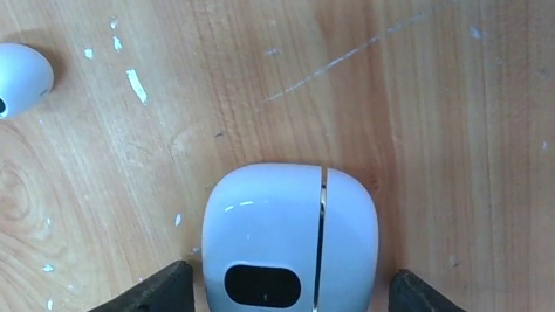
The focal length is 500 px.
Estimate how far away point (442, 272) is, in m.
0.150
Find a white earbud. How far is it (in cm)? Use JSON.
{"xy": [6, 84], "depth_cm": 11.1}
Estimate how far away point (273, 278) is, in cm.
12.4
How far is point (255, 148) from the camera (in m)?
0.133
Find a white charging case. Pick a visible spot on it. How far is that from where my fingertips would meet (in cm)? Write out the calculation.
Where the fingertips would meet: at (289, 276), depth ≈ 14.9 cm
White charging case: at (288, 229), depth ≈ 11.9 cm
Forward = object depth - fingertip depth = 11.9 - 14.9 = -3.0 cm
Right of the fingertips ≈ 0.1 cm
Down from the fingertips ≈ -1.5 cm
Distance = √(forward² + right² + down²) = √((-3.0)² + 0.1² + (-1.5)²) = 3.4 cm
